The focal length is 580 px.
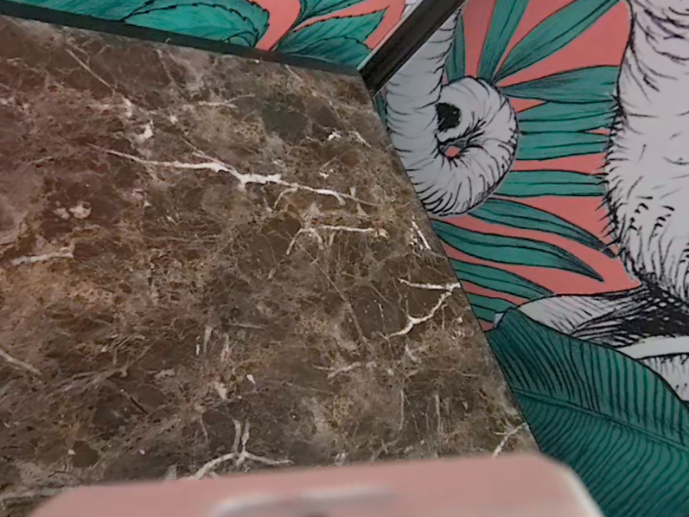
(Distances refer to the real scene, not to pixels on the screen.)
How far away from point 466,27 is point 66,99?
1.721 ft

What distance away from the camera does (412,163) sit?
86.5cm

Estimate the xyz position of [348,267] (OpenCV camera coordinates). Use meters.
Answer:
(0.002, 0.011, 0.612)

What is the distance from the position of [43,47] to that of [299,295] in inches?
11.35

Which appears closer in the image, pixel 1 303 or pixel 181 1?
pixel 1 303

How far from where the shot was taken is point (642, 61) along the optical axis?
67.0cm

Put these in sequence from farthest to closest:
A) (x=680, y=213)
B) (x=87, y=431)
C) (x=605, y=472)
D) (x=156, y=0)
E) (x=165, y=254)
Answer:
(x=605, y=472), (x=680, y=213), (x=156, y=0), (x=165, y=254), (x=87, y=431)

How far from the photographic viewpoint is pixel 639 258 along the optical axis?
68.1 centimetres

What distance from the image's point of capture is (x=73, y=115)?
1.540 feet

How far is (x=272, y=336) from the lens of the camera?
0.50 m

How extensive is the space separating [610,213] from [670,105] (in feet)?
0.39

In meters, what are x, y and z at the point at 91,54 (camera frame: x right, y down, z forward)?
(-0.223, -0.164, 0.513)

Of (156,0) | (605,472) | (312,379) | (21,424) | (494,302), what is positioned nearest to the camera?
(21,424)

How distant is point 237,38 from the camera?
27.40 inches

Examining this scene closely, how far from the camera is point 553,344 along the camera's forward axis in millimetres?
748

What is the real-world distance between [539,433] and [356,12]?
0.56 meters

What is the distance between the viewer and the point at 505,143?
77.3cm

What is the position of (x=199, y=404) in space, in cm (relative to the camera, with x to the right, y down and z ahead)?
(-11.0, 10.2, 42.0)

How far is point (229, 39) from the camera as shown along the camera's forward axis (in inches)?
27.13

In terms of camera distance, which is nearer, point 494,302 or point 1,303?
point 1,303

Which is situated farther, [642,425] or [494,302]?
[494,302]

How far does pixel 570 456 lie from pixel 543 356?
123 millimetres

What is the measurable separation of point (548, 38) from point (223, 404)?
1.851 ft
